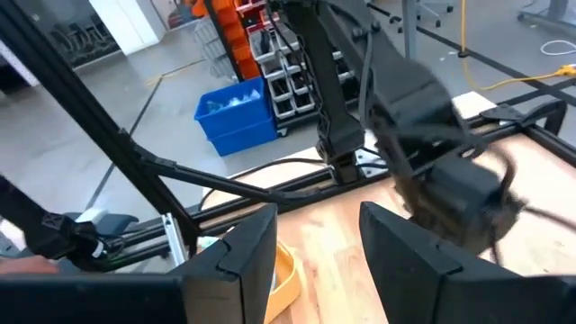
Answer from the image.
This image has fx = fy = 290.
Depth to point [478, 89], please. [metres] Approximately 2.062 metres.
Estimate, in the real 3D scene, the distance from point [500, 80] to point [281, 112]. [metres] Approximately 1.608 metres.
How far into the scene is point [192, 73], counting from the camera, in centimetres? About 423.0 centimetres.
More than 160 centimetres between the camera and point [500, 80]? Yes
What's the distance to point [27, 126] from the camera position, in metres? Depth: 4.594 metres.
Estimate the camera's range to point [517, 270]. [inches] About 16.1 inches from the camera.
